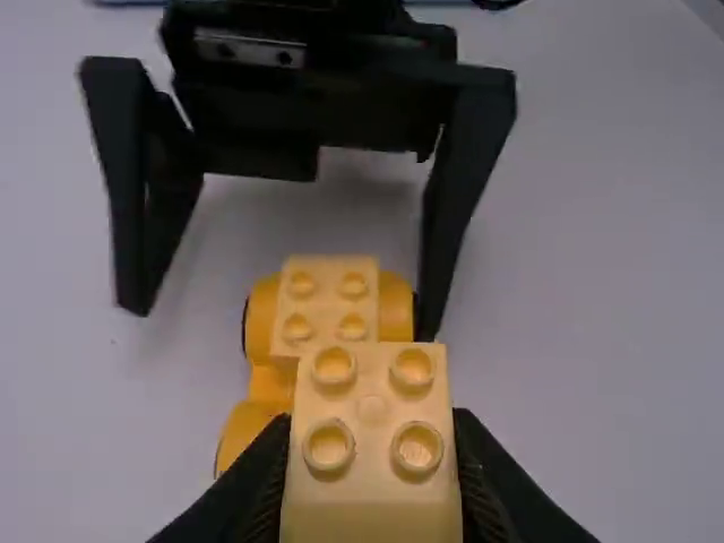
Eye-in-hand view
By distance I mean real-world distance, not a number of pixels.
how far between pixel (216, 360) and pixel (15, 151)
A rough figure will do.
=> Approx. 0.19 m
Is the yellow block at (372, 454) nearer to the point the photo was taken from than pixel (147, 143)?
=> Yep
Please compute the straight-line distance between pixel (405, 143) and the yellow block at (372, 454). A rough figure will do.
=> Approx. 0.13 m
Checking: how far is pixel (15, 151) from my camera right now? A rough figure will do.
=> Approx. 0.25 m
